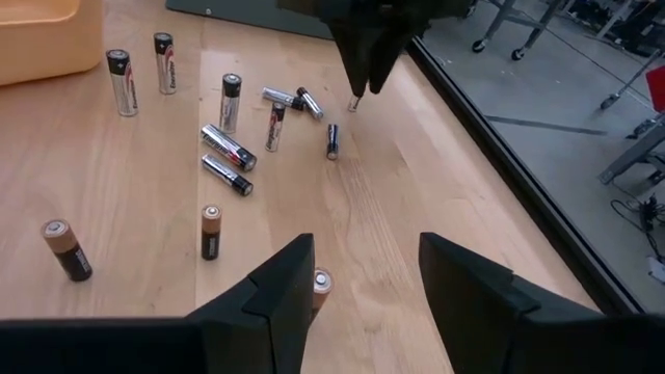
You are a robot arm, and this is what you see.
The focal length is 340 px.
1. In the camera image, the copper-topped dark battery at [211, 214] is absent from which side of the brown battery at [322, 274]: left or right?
right
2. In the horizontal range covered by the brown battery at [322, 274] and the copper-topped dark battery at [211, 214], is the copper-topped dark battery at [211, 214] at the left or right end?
left
